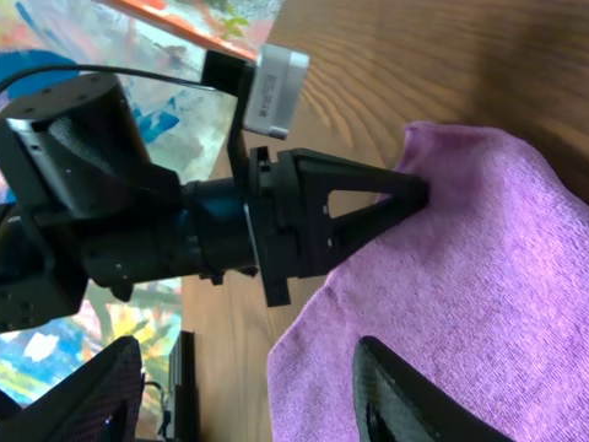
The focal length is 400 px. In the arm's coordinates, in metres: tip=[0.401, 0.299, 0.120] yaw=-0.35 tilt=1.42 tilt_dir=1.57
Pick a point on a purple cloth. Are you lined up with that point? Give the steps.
Purple cloth: pixel (491, 289)
Going straight down, the gripper lands at: (586, 432)
Offset right in the image: about -0.007 m
Offset up in the image: about 0.060 m
Image right, in the arm's axes = (cos(yaw), sin(yaw)) = (cos(-0.35), sin(-0.35)) = (0.939, -0.343)
Image up, in the arm's axes = (-sin(yaw), cos(yaw)) = (0.343, 0.939)
Move = offset right * image right + offset up * image up = -0.007 * (0.939, -0.343) + 0.060 * (0.343, 0.939) = (0.014, 0.059) m
Target = tip + move = (0.401, 0.299) + (0.014, 0.059) = (0.415, 0.358) m
Length of the move = sqrt(0.014^2 + 0.059^2) = 0.061 m
Lined up (within 0.02 m)? 0.061 >= 0.02, so no
